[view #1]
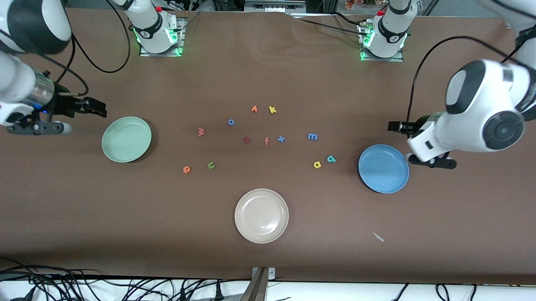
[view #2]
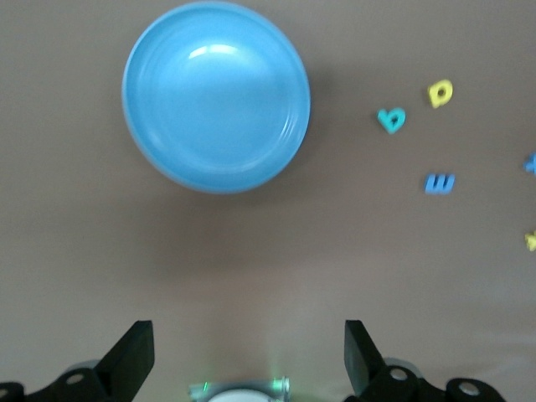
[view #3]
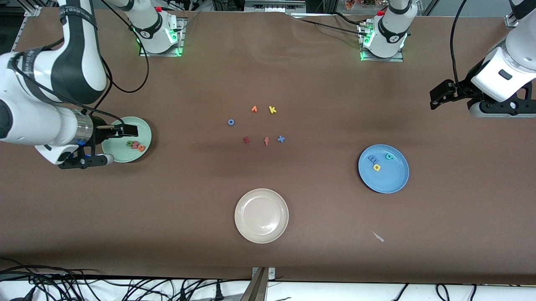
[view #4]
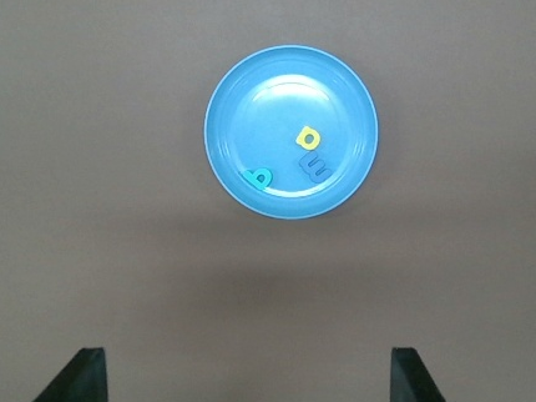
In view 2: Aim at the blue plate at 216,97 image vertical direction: up
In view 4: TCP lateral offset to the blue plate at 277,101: right: 0.6cm
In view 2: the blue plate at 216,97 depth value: 35.9cm
